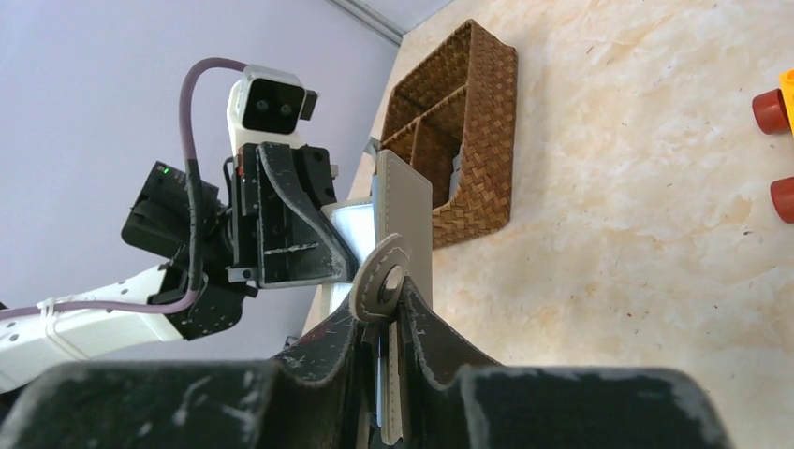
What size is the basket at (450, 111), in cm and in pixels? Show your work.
Actual size: about 28.1 cm
Edges: (442, 246), (452, 33)
Apparent size = sqrt((452 - 442)^2 + (246 - 33)^2) = 213 px
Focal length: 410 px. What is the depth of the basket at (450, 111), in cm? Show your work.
Distance from the camera = focal length * actual size / apparent size = 410 * 28.1 / 213 = 54.1 cm
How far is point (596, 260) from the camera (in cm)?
33.9
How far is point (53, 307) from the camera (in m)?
0.371
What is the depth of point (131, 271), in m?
0.706
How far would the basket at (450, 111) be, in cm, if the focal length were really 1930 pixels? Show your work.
Distance from the camera = focal length * actual size / apparent size = 1930 * 28.1 / 213 = 254.6 cm
